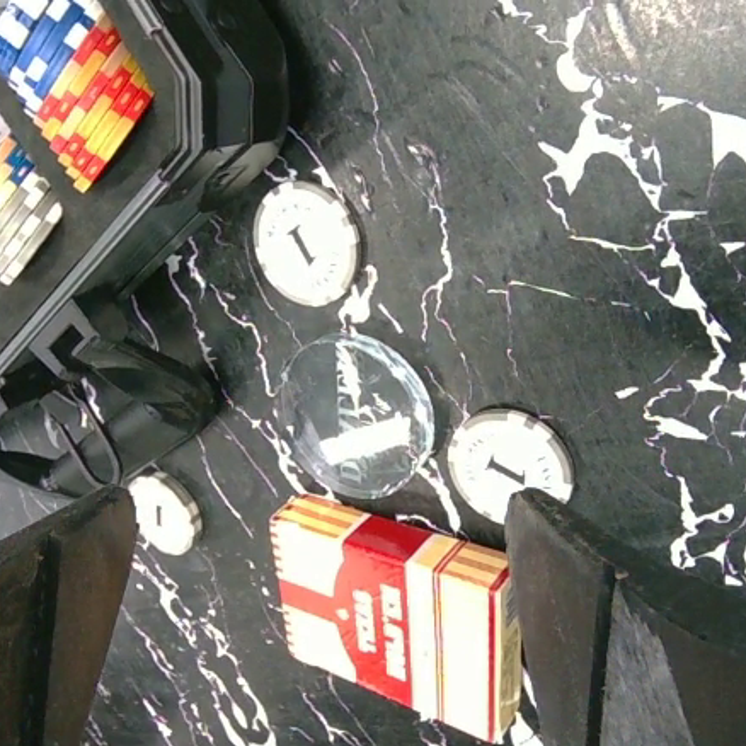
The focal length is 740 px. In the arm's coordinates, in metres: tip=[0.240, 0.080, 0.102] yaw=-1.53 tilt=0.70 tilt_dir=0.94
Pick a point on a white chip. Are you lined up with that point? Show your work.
White chip: at (510, 459)
Spot straight below the gripper: (495, 359)
Gap right in the image ≈ 0.008 m
Gap up in the image ≈ -0.030 m
Image right, in the arm's axes = (cos(yaw), sin(yaw)) = (cos(-1.53), sin(-1.53)) = (0.041, -0.999)
Image up, in the arm's axes = (-sin(yaw), cos(yaw)) = (0.999, 0.041)
Move = gap right × image right + gap up × image up = 0.008 × (0.041, -0.999) + (-0.030) × (0.999, 0.041) = (-0.030, -0.009) m
New position = tip + move = (0.240, 0.080) + (-0.030, -0.009) = (0.210, 0.071) m
Distance to move = √((-0.030)² + (-0.009)²) = 0.031 m
Lined up (within 0.02 m)? 0.031 ≥ 0.02, so no
